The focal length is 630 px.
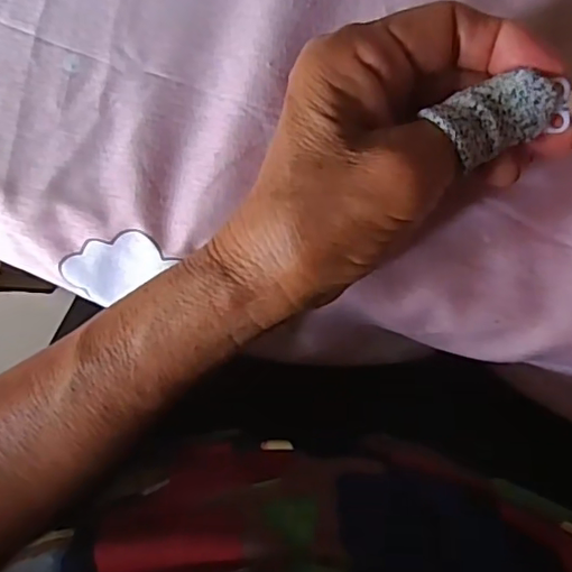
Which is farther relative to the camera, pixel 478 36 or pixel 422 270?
pixel 422 270

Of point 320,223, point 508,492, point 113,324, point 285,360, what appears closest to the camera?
point 320,223

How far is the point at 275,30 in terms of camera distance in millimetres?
260

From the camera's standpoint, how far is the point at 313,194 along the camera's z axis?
19.1 centimetres

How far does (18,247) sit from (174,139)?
0.293 ft

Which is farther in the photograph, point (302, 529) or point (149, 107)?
point (149, 107)

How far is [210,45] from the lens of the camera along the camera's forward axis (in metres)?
0.27

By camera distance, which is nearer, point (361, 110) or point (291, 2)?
point (361, 110)

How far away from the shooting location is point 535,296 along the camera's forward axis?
251 mm

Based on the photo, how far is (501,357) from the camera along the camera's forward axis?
26.2 cm

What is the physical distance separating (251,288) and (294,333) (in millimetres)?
81

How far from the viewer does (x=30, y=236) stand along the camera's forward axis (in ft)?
0.92

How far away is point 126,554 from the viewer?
221 millimetres

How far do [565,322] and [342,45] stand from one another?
139 mm

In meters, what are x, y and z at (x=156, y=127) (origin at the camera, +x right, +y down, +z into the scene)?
(-0.056, -0.069, 0.268)

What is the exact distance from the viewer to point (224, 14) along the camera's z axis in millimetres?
266

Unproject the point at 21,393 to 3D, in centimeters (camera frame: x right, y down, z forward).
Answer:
(-9.2, 3.7, 22.7)

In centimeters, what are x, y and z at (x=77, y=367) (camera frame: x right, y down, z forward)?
(-7.1, 2.7, 22.0)

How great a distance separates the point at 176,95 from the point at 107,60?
0.116ft

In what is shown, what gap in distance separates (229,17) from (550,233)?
0.16 meters

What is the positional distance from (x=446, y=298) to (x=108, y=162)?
154 millimetres

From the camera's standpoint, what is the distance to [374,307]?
259mm

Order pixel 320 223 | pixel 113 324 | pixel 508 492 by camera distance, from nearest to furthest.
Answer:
pixel 320 223 < pixel 113 324 < pixel 508 492
